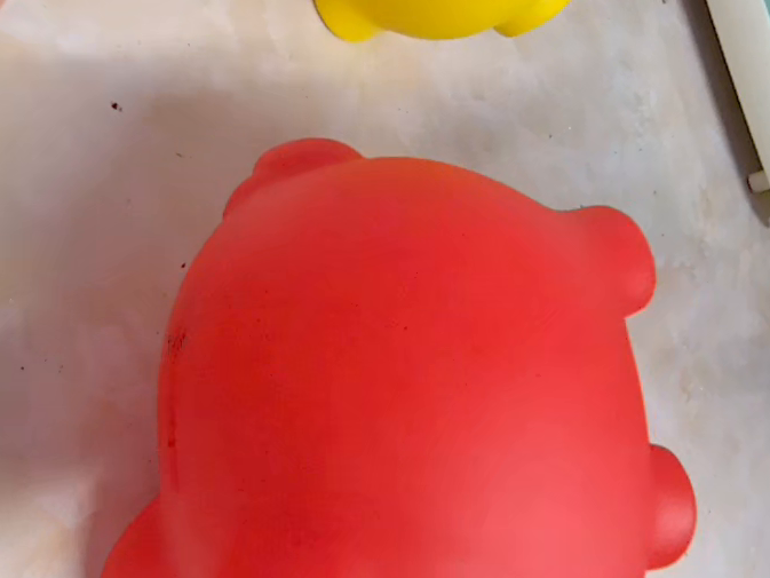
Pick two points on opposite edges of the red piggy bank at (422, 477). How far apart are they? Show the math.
True size ≈ 10.6 cm
Opposite edges: (159, 407), (685, 548)
Apparent size = √((685 - 159)² + (548 - 407)²) = 545 px
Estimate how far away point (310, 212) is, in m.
0.142
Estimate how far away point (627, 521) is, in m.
0.135
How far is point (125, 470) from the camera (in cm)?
18.9
